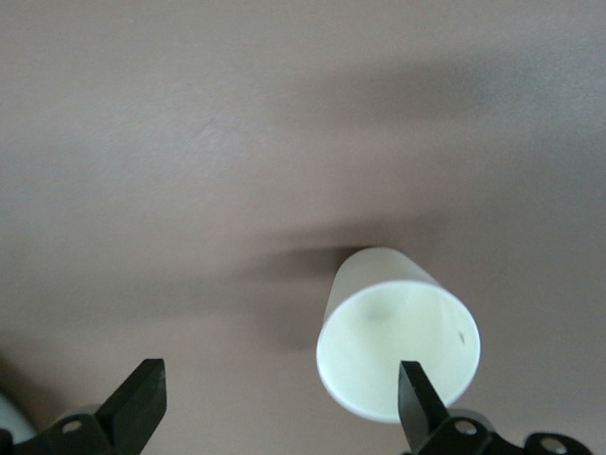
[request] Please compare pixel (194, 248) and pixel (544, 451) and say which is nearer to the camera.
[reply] Pixel (544, 451).
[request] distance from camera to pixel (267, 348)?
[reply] 28.1 cm.
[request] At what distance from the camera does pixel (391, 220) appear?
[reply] 25.3 cm.
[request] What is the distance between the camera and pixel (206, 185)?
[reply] 25.3 cm.
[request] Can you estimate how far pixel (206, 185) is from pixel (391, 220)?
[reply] 12.0 cm.
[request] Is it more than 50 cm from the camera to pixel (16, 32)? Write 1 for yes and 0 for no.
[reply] 0
